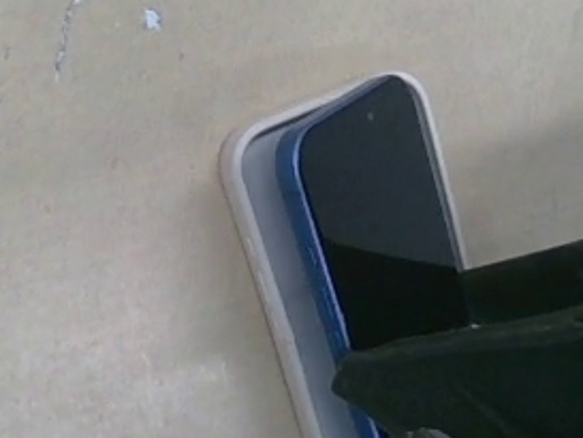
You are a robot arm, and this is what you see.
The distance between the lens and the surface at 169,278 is 28.3 cm.
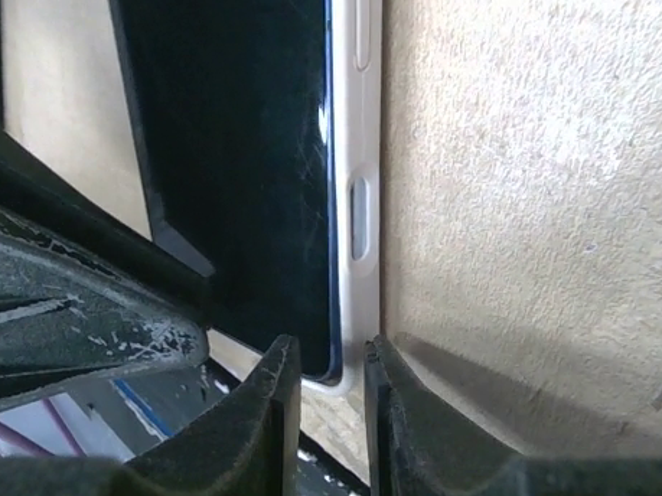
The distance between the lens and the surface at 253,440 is 8.4 cm.
